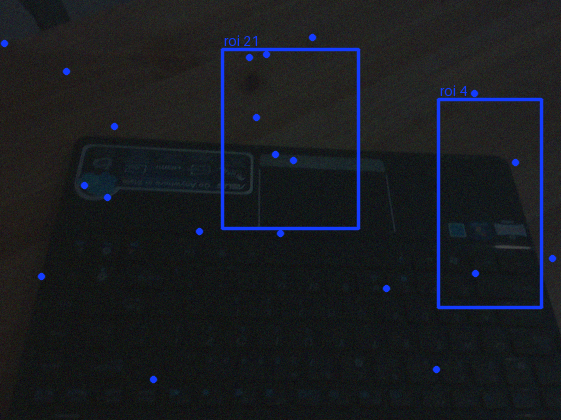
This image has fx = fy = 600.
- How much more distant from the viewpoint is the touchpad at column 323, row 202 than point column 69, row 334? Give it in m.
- About 0.061 metres
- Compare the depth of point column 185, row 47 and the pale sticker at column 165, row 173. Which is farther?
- Point column 185, row 47
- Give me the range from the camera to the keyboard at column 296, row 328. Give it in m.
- About 0.321 metres
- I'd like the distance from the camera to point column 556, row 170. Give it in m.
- About 0.429 metres
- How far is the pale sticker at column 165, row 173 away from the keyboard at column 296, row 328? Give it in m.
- About 0.128 metres
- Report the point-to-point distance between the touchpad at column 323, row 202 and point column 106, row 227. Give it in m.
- About 0.130 metres
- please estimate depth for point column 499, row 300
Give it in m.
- About 0.344 metres
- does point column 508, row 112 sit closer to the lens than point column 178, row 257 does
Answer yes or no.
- No
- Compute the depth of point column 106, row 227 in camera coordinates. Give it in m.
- About 0.345 metres
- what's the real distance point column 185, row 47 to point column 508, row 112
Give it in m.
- About 0.251 metres
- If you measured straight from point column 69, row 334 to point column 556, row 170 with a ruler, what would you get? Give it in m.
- About 0.340 metres
